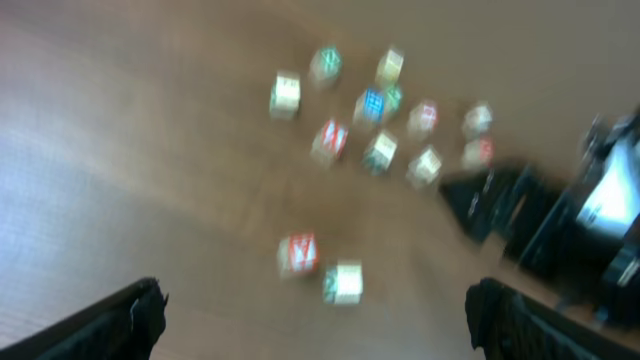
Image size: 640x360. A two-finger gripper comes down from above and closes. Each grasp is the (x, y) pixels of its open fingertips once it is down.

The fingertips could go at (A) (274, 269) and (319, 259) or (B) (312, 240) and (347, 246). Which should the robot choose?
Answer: A

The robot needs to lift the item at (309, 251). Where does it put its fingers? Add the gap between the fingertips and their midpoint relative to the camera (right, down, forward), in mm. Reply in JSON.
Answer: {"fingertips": [[293, 228], [301, 286]], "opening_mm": 63, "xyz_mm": [-25, 82, 350]}

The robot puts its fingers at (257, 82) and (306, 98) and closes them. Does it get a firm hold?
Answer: Yes

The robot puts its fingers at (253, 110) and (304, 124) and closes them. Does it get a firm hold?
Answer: No

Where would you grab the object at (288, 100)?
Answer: [[263, 94], [301, 103]]

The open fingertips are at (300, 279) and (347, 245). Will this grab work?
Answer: No

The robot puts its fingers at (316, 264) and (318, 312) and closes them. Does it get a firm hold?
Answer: No

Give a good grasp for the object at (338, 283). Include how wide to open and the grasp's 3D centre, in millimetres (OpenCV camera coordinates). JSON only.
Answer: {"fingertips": [[311, 284], [365, 282]], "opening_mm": 69, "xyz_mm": [21, 114, 359]}

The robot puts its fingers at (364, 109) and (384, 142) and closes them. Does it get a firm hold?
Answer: No

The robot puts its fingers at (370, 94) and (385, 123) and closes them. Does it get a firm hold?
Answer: Yes

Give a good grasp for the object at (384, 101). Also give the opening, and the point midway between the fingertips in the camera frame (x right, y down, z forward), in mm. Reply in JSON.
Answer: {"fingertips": [[362, 86], [389, 129]], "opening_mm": 79, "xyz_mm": [83, -110, 490]}

